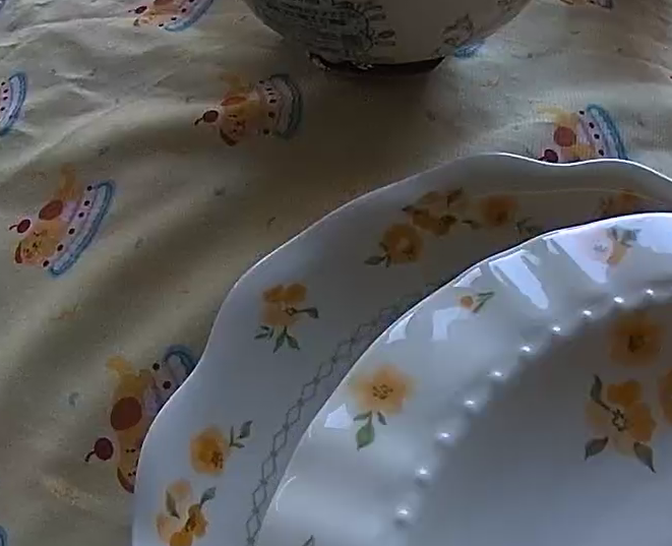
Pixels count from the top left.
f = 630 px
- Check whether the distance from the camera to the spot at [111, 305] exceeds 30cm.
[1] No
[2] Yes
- 1
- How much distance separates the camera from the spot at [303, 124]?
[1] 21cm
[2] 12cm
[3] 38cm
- 1
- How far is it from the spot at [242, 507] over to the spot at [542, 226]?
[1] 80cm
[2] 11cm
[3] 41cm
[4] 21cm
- 2
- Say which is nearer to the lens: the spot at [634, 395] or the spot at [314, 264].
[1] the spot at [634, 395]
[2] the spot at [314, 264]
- 1
